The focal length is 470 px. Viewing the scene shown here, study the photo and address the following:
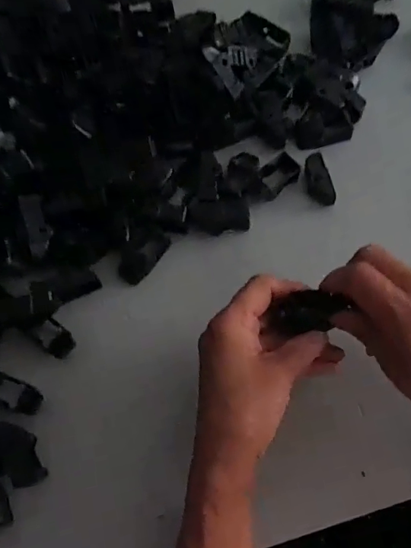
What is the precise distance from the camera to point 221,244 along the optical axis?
1.269 ft

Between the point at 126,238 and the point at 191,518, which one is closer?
the point at 191,518

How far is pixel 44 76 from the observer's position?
0.417 meters

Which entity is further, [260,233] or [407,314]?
[260,233]

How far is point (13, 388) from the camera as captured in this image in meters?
0.356

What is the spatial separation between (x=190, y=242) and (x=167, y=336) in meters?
0.085

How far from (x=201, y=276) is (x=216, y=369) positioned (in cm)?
11.2

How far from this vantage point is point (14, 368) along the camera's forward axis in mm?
360

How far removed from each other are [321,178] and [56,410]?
280mm

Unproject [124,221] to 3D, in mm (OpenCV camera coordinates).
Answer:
(-63, -40, 391)

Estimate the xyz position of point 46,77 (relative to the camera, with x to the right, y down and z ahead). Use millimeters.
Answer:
(-125, -155, 415)

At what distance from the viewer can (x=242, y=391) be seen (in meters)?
0.263

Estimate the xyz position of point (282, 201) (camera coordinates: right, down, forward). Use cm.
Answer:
(6.7, -6.1, 40.5)

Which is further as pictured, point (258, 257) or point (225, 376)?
point (258, 257)

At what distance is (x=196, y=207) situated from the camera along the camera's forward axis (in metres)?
0.397

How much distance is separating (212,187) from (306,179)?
0.081 metres

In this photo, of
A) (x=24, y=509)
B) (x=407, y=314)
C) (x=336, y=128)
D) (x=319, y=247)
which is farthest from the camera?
(x=336, y=128)

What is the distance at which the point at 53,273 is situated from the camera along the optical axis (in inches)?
14.81

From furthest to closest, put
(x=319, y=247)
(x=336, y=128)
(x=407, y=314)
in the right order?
1. (x=336, y=128)
2. (x=319, y=247)
3. (x=407, y=314)

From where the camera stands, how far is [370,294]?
263 mm

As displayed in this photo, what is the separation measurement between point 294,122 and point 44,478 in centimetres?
35.2

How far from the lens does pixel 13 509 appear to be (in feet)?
1.071

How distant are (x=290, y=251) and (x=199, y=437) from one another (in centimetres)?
17.4
